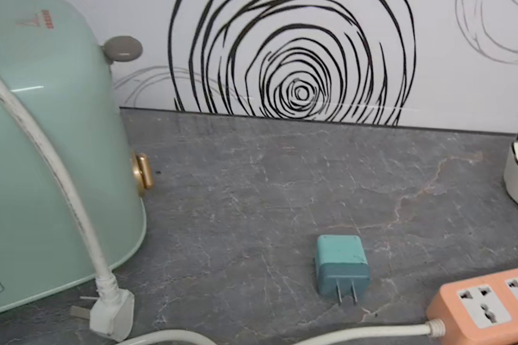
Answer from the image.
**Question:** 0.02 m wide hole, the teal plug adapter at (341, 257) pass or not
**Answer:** no

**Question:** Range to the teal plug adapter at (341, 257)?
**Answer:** about 13 in

